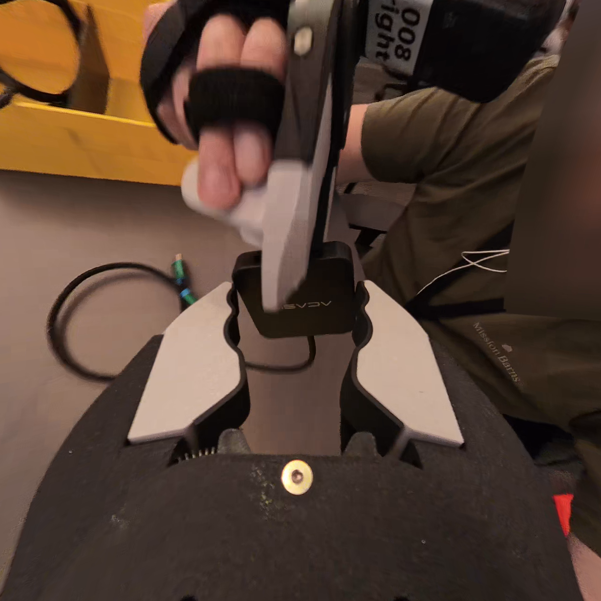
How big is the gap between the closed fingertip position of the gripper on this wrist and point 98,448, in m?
0.106

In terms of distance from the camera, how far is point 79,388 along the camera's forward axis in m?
0.263

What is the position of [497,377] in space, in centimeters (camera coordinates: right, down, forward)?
(25.1, 9.9, 32.2)

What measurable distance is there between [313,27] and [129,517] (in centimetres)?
14.1

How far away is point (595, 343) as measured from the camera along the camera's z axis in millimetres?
250

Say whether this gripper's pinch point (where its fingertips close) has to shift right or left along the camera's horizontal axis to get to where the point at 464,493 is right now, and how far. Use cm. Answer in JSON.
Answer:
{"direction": "right", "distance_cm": 3.5}

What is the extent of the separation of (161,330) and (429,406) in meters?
0.309

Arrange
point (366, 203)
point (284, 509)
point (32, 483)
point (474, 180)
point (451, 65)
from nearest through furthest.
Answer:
point (284, 509)
point (451, 65)
point (32, 483)
point (474, 180)
point (366, 203)

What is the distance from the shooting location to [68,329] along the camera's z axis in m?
0.275

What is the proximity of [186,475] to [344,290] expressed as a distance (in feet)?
0.325

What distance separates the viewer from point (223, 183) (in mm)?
101

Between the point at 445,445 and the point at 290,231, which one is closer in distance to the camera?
the point at 445,445

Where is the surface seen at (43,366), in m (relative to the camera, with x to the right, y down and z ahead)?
(-0.265, 0.068, 0.260)

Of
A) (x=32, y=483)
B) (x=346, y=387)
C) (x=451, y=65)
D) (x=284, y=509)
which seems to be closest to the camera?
(x=284, y=509)

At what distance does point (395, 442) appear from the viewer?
6.3cm

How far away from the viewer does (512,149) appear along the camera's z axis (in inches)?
11.07

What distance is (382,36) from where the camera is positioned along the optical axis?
0.431 feet

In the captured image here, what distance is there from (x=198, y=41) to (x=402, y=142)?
1.012 feet

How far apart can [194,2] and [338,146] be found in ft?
0.278

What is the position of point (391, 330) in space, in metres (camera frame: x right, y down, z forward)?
(0.034, 0.011, 0.093)

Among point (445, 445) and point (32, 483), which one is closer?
point (445, 445)

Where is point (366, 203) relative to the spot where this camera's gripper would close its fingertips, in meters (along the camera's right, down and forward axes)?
(0.159, -0.222, 0.456)

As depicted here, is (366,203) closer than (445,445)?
No

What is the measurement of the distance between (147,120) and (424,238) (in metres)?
0.453

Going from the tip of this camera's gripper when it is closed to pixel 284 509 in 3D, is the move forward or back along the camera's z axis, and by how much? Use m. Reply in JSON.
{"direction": "back", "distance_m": 0.099}

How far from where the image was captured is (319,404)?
331mm

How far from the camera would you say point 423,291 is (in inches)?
15.33
